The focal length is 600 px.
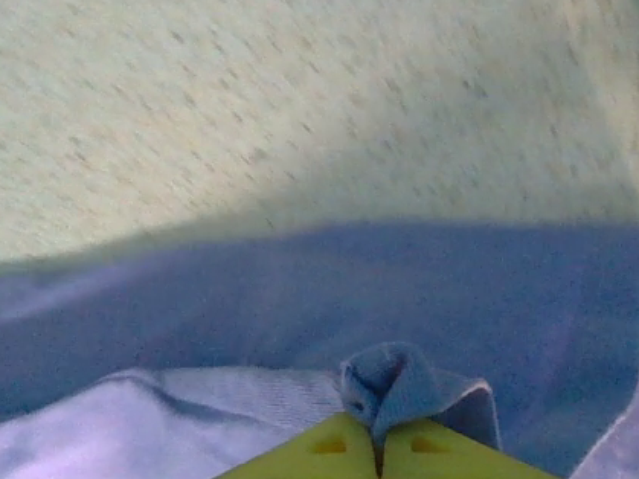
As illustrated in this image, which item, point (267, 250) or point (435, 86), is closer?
point (435, 86)

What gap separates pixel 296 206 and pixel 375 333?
6.5 centimetres

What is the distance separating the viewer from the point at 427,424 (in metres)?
0.087

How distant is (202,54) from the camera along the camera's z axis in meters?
0.284

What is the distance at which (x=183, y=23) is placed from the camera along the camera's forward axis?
289 millimetres

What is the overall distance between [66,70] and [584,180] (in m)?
0.261

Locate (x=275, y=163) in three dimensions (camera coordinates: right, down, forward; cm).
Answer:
(-1.9, -3.4, 26.7)

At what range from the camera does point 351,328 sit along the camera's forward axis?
0.250 metres

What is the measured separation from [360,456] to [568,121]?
179 millimetres

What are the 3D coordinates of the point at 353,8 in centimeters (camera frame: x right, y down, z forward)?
(1.4, -9.9, 25.2)

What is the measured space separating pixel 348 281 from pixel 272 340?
0.045 meters

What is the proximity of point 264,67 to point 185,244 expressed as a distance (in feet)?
0.295

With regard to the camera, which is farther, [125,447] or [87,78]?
[87,78]

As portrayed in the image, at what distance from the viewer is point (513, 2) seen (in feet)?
0.734

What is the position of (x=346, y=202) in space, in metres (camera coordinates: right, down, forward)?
(0.012, -0.016, 0.252)

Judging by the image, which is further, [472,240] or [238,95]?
[238,95]

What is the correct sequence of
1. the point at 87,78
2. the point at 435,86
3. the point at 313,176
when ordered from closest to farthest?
1. the point at 435,86
2. the point at 313,176
3. the point at 87,78

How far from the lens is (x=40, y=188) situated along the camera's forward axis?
0.326 metres

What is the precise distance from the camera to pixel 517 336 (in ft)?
0.726

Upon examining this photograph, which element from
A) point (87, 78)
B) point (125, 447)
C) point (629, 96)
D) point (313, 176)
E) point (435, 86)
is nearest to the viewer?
point (629, 96)

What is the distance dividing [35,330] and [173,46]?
0.164m

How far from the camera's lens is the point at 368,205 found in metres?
0.248

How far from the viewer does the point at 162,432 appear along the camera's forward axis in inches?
10.97
